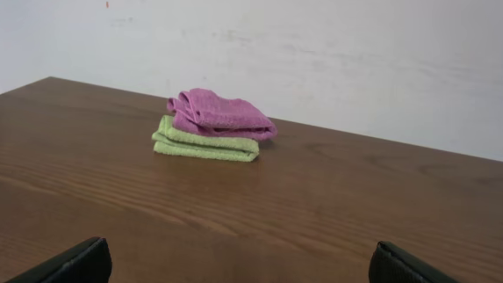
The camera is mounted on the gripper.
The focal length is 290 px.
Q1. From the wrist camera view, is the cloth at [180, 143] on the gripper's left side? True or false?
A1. true

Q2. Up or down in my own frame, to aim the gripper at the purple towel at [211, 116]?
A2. down

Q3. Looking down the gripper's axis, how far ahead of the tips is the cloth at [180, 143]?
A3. about 12.9 inches

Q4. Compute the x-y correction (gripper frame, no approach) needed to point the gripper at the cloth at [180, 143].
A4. left 3.5 inches, then down 4.2 inches

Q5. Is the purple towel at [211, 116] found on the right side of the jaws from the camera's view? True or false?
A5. false

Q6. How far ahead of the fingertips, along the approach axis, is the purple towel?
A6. about 13.0 inches

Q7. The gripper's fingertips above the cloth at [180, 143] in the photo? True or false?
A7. false

